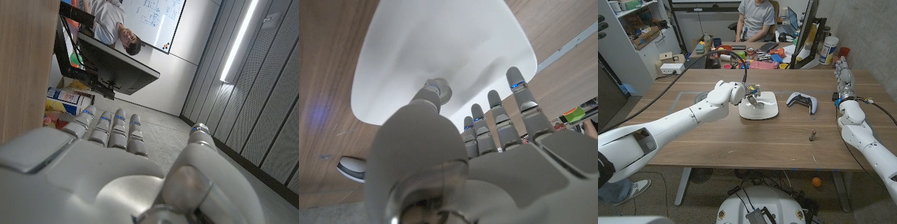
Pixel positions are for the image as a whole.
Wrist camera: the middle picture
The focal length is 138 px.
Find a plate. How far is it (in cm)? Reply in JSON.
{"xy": [407, 50], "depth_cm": 14.4}
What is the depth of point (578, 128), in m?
1.17
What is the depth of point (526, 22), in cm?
16.4
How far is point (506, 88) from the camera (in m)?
0.22
